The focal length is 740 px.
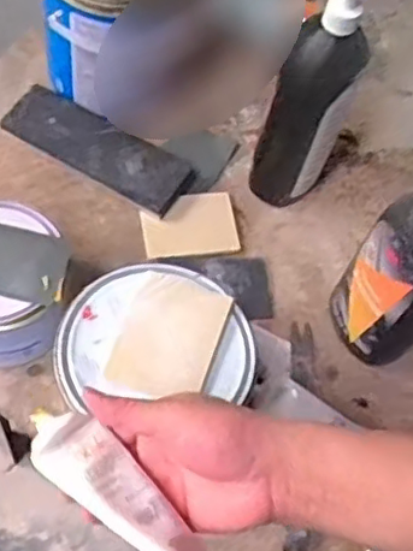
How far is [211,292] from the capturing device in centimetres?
60.4

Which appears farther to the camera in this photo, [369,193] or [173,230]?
[369,193]

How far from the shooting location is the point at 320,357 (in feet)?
2.498

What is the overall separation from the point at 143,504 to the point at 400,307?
0.334m

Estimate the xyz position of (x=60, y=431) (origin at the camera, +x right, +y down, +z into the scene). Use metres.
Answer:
(-0.088, 0.094, 0.436)

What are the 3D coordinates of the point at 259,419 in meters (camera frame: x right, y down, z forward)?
(0.030, 0.082, 0.416)

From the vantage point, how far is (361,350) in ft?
2.496

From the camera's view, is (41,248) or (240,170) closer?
(41,248)

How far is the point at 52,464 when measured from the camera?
42.7cm

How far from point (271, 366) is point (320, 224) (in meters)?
0.204

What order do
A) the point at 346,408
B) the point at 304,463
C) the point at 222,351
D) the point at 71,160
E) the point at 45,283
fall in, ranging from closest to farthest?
the point at 304,463
the point at 222,351
the point at 45,283
the point at 346,408
the point at 71,160

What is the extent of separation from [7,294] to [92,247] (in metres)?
0.175

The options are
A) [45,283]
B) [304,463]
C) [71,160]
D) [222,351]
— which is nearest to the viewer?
[304,463]

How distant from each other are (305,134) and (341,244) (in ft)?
0.482

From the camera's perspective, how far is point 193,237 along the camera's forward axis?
81.3 cm

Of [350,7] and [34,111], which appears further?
[34,111]

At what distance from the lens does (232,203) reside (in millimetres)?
858

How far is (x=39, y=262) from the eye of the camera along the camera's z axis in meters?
0.672

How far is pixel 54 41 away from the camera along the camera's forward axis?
33.81 inches

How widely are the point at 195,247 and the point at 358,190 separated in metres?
0.222

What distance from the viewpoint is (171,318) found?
589 mm

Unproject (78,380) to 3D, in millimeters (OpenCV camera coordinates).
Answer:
(-98, 81, 563)

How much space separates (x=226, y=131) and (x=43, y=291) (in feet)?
1.269
